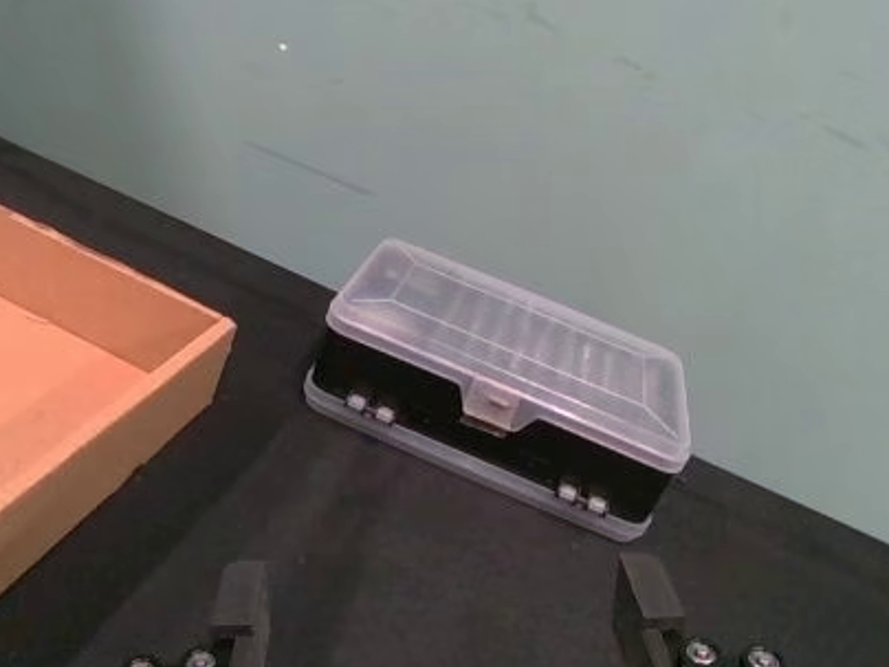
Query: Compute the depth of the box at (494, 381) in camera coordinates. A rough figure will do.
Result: About 359 mm.
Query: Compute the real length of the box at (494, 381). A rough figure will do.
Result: About 158 mm.
